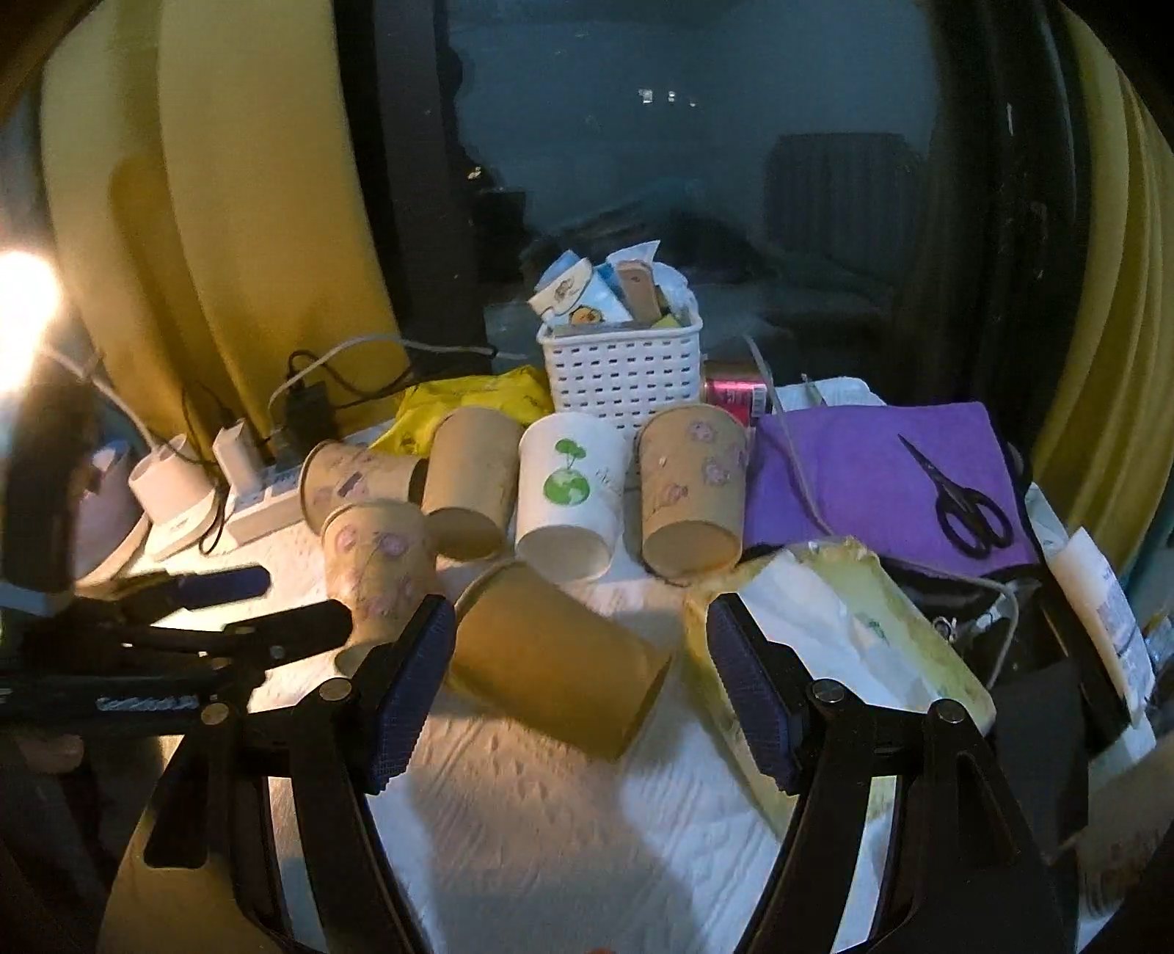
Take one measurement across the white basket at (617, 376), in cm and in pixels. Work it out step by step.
True size ≈ 9.6 cm
Opposite edges: (550, 386), (700, 370)
Apparent size = √((700 − 550)² + (386 − 370)²) = 151 px
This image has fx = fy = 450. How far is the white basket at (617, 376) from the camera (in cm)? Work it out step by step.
Distance = focal length × true size ÷ apparent size = 450 × 9.6 ÷ 151 = 28.6 cm
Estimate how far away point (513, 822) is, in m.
0.148
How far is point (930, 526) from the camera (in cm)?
20.6
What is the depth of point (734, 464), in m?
0.243
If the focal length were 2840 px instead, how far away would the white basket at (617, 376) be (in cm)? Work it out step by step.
Distance = focal length × true size ÷ apparent size = 2840 × 9.6 ÷ 151 = 180.6 cm
